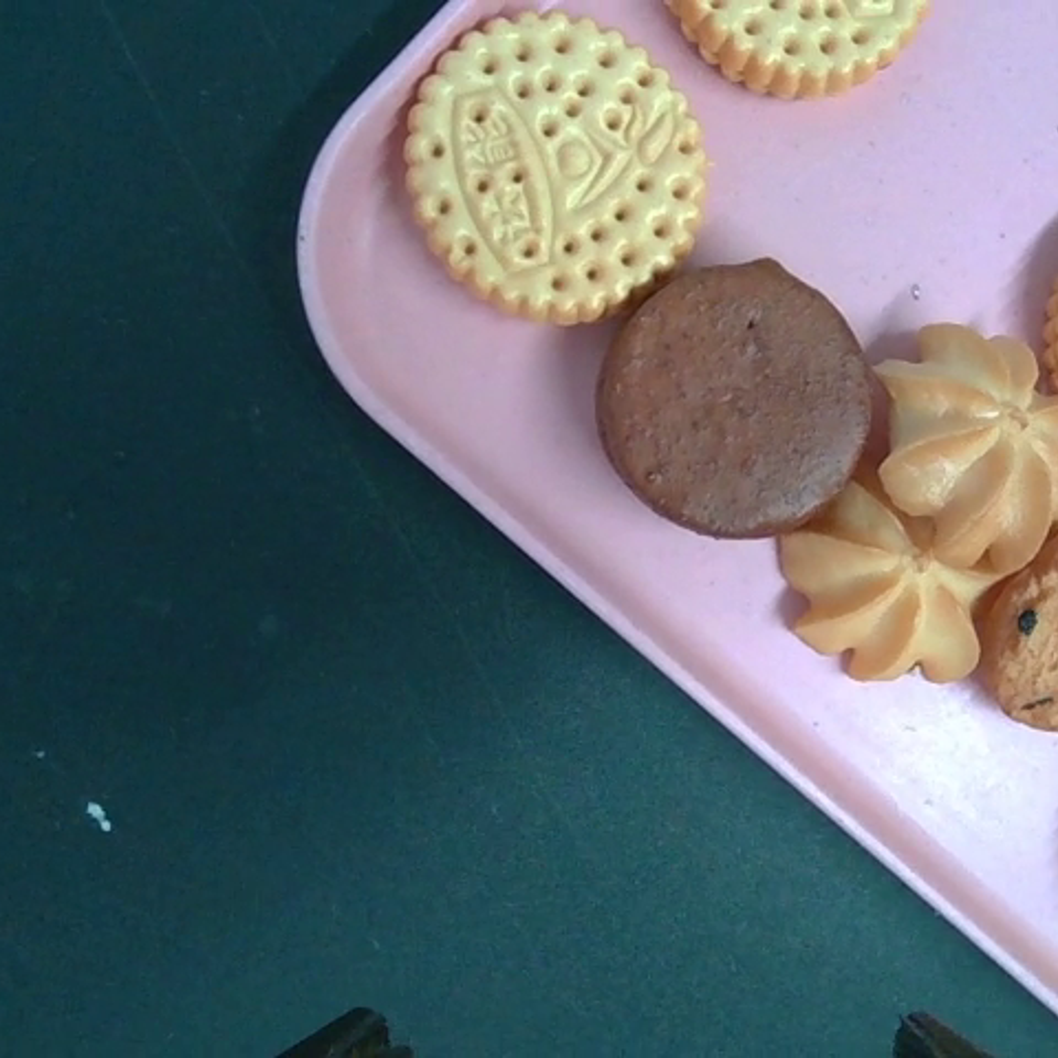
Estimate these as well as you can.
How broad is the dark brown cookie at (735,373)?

From the image, the width of the dark brown cookie at (735,373) is estimated at 4 centimeters.

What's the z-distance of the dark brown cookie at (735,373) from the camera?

The dark brown cookie at (735,373) appears at a camera distance of 15 centimeters.

